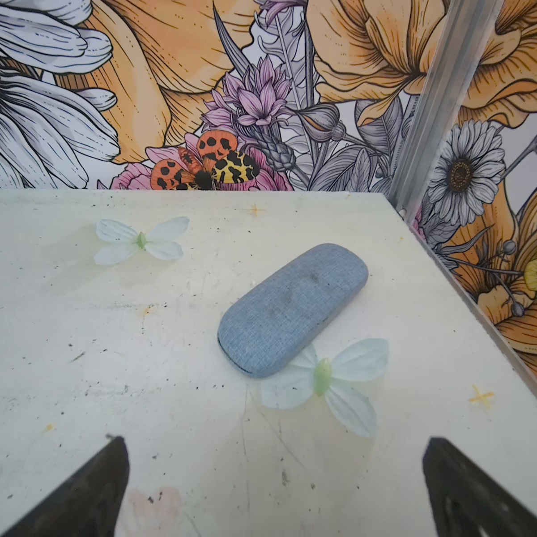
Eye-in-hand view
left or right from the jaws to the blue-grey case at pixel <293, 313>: right
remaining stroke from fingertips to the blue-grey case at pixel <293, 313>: 5.3 inches
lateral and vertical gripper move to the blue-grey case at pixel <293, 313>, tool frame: right 0.6 inches / down 1.4 inches
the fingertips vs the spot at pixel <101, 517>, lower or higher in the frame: higher
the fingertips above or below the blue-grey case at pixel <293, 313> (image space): below
